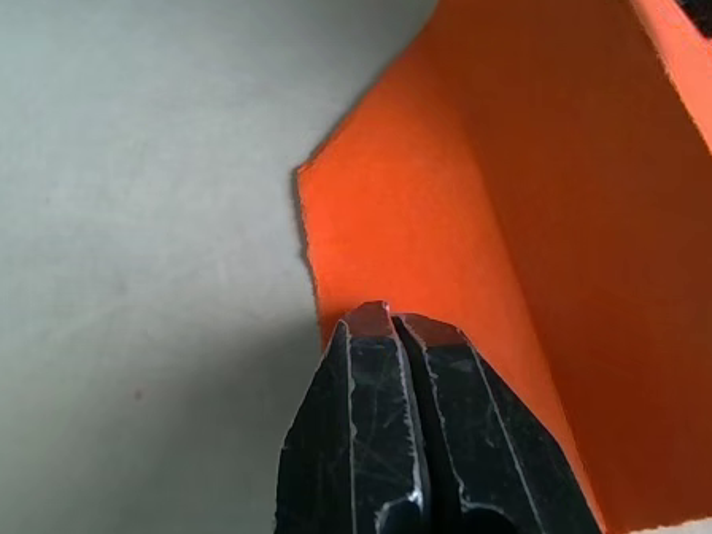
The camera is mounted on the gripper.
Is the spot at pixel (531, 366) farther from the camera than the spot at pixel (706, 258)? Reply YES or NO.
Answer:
YES
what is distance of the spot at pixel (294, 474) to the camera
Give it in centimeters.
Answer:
6.5 centimeters
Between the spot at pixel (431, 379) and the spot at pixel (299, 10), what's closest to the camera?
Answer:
the spot at pixel (431, 379)
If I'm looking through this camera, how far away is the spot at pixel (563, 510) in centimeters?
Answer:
6.1 centimeters
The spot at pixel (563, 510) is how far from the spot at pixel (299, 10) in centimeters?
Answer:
12.0 centimeters
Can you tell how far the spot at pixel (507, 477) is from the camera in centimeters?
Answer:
6.3 centimeters
